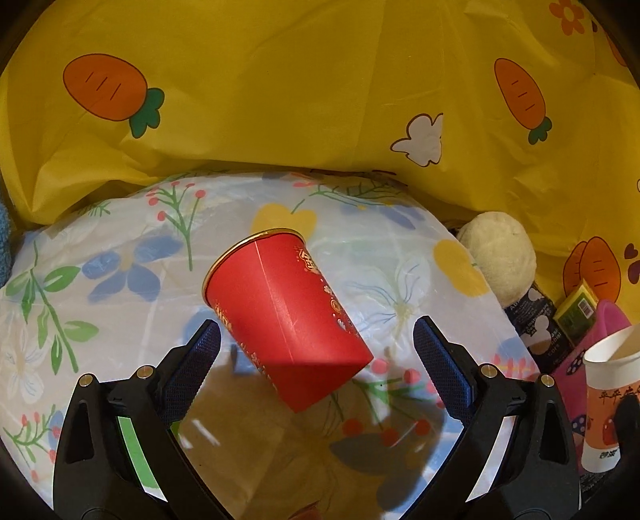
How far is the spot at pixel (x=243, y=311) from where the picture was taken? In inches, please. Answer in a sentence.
The spot at pixel (x=243, y=311) sits 4.4 in from the camera.

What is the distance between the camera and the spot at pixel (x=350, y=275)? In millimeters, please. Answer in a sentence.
Looking through the camera, the spot at pixel (x=350, y=275) is about 192 mm away.

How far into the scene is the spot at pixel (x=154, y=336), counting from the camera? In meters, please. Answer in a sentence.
Relative to the camera, the spot at pixel (x=154, y=336) sits at a depth of 0.140 m.

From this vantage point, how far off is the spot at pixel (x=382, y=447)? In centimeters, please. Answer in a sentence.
The range from the camera to the spot at pixel (x=382, y=447) is 10.8 cm.

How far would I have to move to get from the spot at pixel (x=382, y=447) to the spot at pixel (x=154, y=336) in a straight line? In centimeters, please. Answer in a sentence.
A string stretched from the spot at pixel (x=382, y=447) to the spot at pixel (x=154, y=336) would measure 17.0 cm.

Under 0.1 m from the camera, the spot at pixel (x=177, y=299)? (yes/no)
No.

